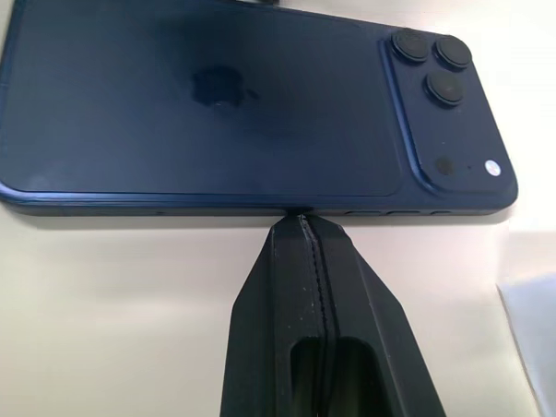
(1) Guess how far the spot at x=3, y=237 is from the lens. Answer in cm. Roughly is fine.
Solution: roughly 9 cm
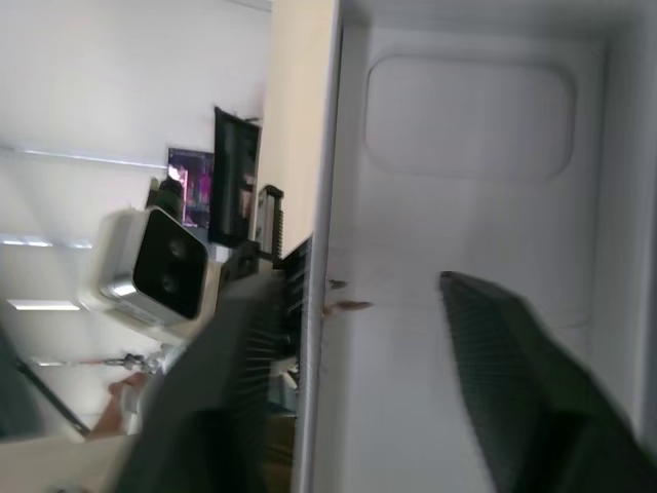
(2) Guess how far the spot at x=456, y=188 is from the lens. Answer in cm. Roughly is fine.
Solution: roughly 12 cm
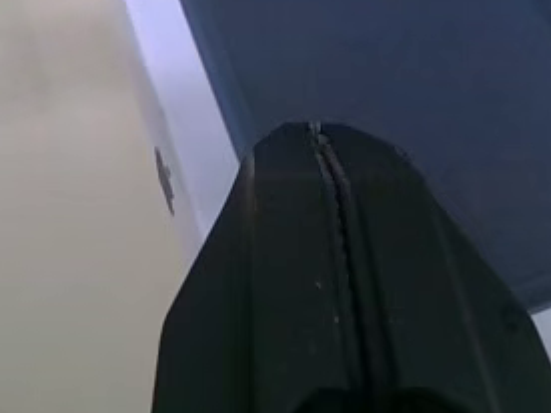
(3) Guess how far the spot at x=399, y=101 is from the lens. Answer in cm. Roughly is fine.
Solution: roughly 11 cm
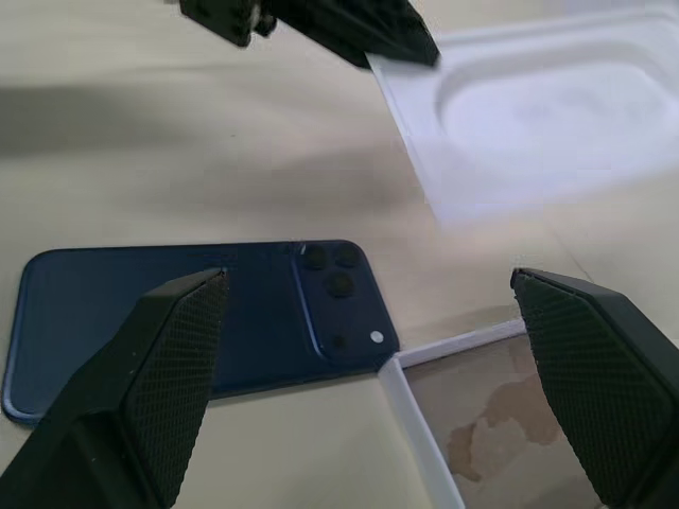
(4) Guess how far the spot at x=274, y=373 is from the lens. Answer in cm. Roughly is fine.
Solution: roughly 18 cm
